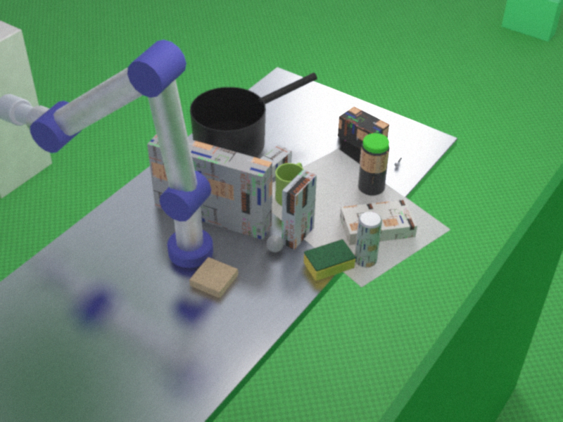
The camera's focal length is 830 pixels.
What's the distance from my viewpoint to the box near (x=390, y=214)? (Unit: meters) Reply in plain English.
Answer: It's about 1.99 m away.
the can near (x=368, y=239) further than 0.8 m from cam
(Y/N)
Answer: Y
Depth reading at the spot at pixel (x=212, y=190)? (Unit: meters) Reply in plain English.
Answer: Approximately 1.93 m.
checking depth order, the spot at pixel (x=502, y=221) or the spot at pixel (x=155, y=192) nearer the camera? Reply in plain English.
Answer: I'd say the spot at pixel (x=155, y=192).
